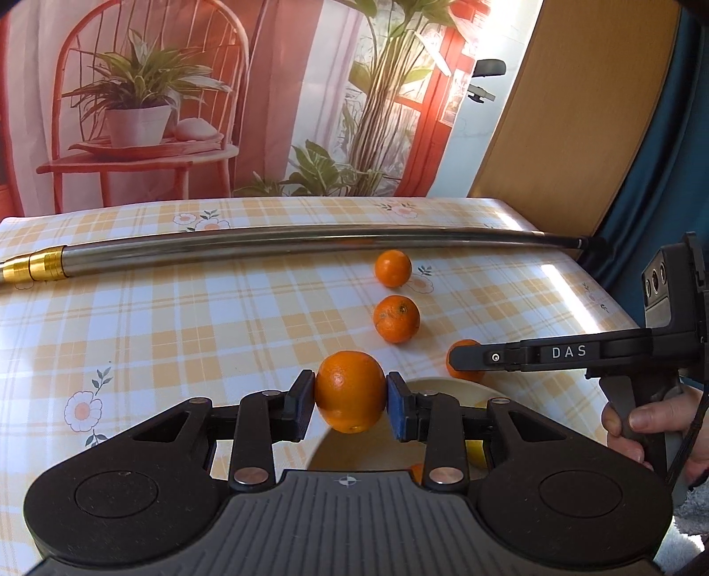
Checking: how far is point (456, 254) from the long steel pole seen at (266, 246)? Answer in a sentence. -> The 3D distance between point (456, 254) and the long steel pole seen at (266, 246) comes to 23.8 centimeters.
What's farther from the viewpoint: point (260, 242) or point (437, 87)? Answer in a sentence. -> Of point (260, 242) and point (437, 87), the camera is farther from point (437, 87).
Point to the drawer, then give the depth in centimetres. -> I can't tell, because I don't see any drawer.
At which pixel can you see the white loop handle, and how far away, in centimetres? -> I can't spot any white loop handle.
